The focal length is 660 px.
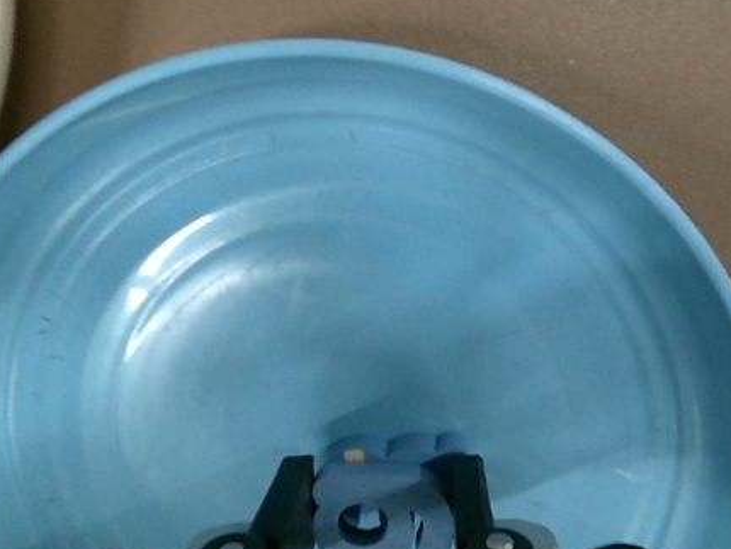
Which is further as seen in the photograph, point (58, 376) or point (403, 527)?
point (58, 376)

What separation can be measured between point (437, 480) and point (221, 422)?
0.062 metres

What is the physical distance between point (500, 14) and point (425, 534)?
0.116 metres

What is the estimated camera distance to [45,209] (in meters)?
0.152

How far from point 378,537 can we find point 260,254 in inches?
2.78

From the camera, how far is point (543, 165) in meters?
0.137

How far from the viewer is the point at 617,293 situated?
0.486 feet

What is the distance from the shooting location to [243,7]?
151 millimetres

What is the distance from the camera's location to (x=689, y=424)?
15.0 centimetres

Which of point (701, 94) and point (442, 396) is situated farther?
point (442, 396)

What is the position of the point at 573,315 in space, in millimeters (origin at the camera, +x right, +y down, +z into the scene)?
(50, 10, 154)

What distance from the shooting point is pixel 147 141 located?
14.6cm

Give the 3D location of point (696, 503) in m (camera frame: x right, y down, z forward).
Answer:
(0.080, 0.055, 0.153)

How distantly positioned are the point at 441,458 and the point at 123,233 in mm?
91

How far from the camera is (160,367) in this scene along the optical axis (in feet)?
0.571

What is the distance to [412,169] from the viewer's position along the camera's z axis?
0.487 ft

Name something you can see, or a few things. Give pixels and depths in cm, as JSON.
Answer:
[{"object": "blue letter", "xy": [374, 505], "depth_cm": 14.5}, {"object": "blue plate", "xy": [215, 284], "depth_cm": 16.6}]
